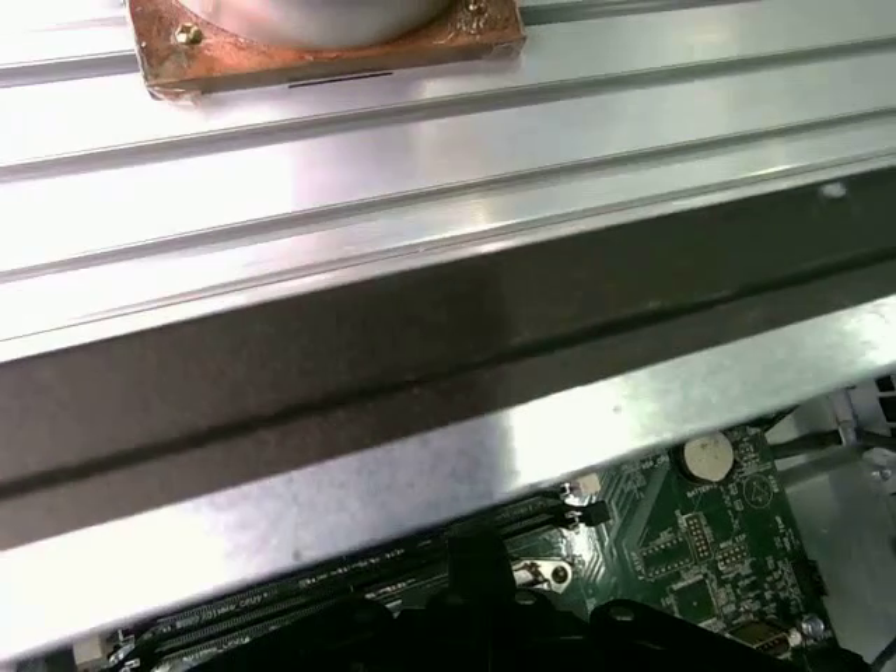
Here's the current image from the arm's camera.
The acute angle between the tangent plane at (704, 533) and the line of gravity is 88 deg.
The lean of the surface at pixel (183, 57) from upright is 89 deg.
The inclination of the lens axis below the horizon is 74 deg.
